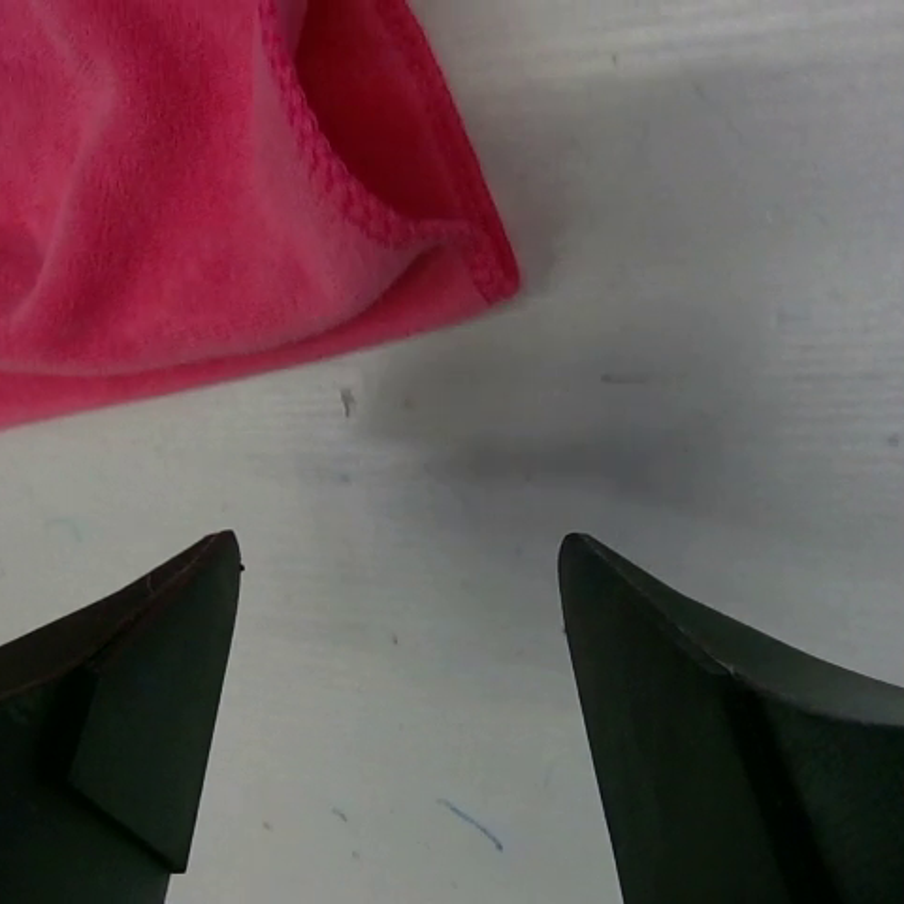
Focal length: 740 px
Which way is the pink towel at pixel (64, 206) from the fingertips, left or right, and how far, in inches? Round it. Count left as positive.
+3
Advance the TCP 4 inches along its approach direction: would it remain short of the pink towel?
No.
